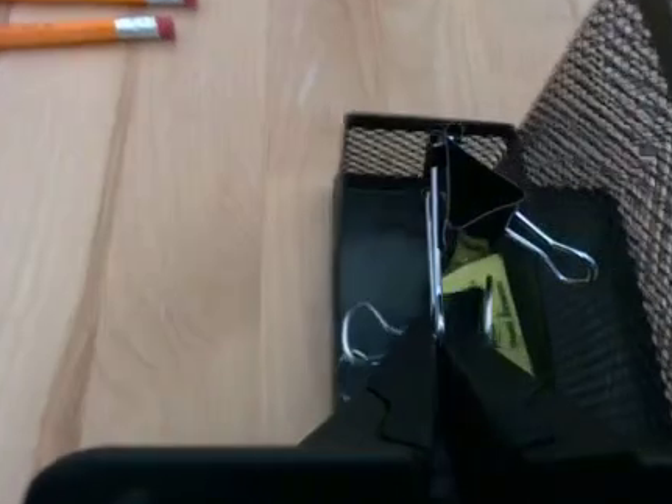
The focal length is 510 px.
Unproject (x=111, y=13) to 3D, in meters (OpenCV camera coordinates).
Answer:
(-0.086, -0.092, 0.202)

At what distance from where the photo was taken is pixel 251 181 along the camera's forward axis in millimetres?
177

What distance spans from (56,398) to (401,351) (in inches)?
4.18

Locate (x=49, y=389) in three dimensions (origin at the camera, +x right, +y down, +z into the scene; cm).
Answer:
(-7.8, 3.8, 14.4)

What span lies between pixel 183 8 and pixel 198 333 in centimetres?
13.4

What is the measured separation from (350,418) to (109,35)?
0.608 ft

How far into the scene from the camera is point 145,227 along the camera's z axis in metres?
0.167

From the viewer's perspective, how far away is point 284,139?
0.185 metres

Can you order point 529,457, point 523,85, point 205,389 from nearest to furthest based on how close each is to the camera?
point 529,457 < point 205,389 < point 523,85

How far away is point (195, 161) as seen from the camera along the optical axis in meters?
0.178

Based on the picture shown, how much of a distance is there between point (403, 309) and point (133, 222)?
0.090 m

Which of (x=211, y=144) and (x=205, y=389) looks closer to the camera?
(x=205, y=389)

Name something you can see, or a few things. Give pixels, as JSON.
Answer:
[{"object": "black clip", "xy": [471, 200]}]

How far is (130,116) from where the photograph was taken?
0.184 meters

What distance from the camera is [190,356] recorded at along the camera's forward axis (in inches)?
5.93

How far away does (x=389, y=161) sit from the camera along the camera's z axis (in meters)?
0.166

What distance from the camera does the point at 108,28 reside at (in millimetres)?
193

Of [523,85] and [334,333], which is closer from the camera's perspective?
[334,333]
